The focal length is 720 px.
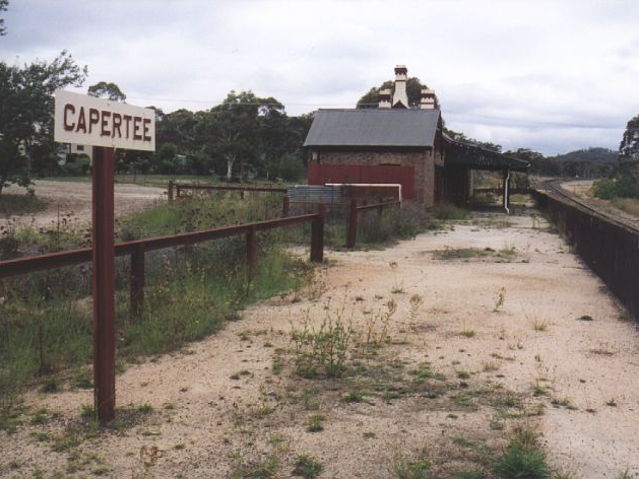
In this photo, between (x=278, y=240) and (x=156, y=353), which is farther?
(x=278, y=240)

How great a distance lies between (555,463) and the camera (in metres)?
3.92

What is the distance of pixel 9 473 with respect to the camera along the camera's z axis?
3699mm

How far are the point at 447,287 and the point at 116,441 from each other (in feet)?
21.1

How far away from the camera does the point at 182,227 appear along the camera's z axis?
16141mm

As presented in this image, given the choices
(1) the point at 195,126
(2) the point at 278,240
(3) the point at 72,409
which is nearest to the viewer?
(3) the point at 72,409

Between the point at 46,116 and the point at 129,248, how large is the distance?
21.7 metres

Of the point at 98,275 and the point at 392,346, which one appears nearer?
the point at 98,275

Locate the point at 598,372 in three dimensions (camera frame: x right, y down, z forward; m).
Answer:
(2.25, 1.08, 5.78)

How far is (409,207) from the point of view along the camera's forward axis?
20591 millimetres

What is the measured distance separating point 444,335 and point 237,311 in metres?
2.28

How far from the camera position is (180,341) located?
21.0ft

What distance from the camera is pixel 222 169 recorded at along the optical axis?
2431 inches

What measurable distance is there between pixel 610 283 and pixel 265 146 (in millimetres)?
60337

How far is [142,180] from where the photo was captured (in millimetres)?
47692

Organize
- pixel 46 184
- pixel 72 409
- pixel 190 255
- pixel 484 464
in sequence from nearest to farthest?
pixel 484 464, pixel 72 409, pixel 190 255, pixel 46 184

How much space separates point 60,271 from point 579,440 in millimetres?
5558

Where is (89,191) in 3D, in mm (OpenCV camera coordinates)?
(-10466, -2200, 32636)

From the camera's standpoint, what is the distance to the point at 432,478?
12.2 ft

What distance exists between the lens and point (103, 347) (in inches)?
175

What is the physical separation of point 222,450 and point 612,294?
23.4ft

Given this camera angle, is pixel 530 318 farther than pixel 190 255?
No

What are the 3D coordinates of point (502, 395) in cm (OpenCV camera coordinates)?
(129, 110, 508)
